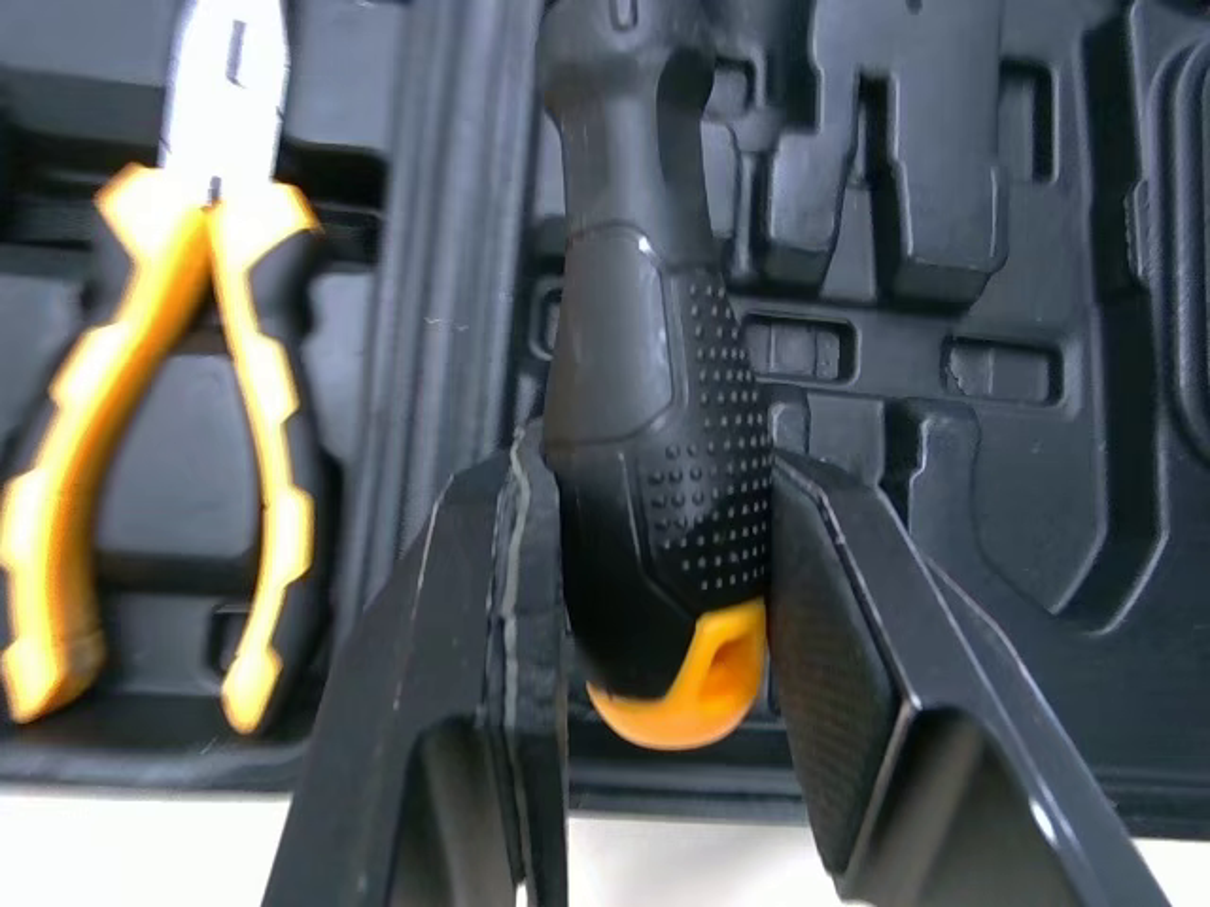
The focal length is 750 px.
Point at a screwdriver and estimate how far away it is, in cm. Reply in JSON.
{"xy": [653, 433], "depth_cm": 7.7}
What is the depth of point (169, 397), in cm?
14.1
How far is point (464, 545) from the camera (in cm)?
6.7
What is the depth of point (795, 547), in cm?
7.5
